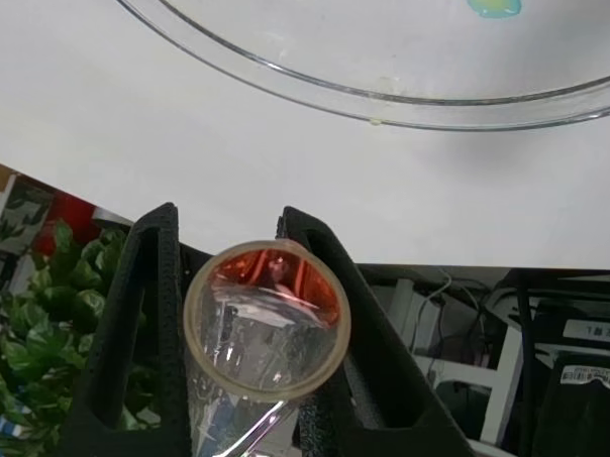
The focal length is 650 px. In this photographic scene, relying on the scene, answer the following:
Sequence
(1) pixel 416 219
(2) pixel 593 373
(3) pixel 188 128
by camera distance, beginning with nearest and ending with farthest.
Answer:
(3) pixel 188 128 → (1) pixel 416 219 → (2) pixel 593 373

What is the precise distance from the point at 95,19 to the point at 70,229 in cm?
232.0

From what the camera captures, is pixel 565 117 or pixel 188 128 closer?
pixel 565 117

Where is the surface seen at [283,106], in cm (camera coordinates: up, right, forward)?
(4.3, -0.9, 23.6)

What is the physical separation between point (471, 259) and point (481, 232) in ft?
0.15

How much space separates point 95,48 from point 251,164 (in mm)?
96

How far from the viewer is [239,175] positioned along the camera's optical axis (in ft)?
1.06

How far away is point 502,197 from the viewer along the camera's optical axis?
25.6 centimetres

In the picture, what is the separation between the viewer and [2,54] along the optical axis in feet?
0.86

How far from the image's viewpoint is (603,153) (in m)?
0.21

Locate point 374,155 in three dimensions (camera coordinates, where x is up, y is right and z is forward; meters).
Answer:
(0.027, 0.024, 0.255)

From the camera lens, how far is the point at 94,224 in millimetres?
2405

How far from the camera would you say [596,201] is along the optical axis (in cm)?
23.8

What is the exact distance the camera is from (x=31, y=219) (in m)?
3.75

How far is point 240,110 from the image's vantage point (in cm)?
24.8

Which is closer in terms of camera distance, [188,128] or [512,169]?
[512,169]

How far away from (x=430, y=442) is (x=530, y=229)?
0.21 metres

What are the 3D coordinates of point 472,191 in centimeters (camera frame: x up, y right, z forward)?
(1.4, 6.1, 26.1)

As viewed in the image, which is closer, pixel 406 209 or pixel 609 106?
pixel 609 106

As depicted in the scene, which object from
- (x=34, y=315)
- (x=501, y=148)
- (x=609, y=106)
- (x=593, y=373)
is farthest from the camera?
(x=34, y=315)

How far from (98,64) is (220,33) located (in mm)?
146

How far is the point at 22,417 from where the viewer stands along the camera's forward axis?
7.402ft

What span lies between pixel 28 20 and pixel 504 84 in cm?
18.0
